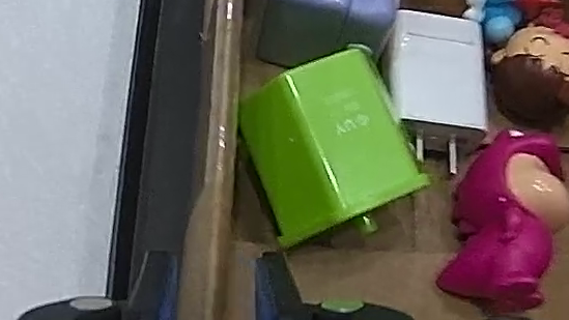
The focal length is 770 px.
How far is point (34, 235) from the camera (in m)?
0.255
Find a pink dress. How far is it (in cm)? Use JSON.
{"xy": [506, 254], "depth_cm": 22.2}
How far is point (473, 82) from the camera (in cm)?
25.7
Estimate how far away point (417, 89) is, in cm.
25.4
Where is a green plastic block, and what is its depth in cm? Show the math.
Pixel: (328, 146)
Edge pixels: (299, 67), (357, 221)
Size in pixels = sqrt((357 - 299)^2 + (221 - 67)^2) = 165 px
Physical size ≈ 4.8 cm
Distance = focal length * physical size / size in pixels = 770 * 4.8 / 165 = 22.4 cm
